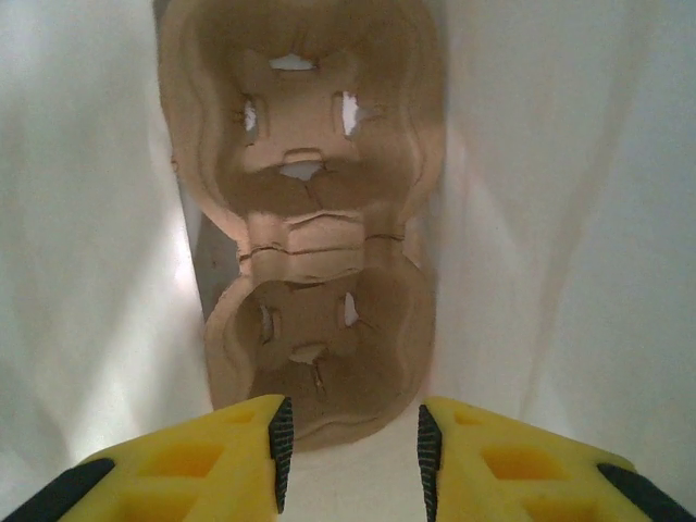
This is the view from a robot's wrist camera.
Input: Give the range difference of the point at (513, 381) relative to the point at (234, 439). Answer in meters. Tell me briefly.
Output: 0.038 m behind.
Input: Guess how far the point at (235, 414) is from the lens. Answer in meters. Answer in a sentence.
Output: The depth is 0.079 m.
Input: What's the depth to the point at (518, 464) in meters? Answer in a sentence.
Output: It's 0.070 m away.
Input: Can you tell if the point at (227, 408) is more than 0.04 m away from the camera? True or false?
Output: true
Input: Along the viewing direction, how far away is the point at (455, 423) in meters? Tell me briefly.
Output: 0.075 m.
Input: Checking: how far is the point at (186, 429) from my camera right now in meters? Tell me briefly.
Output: Maybe 0.073 m.
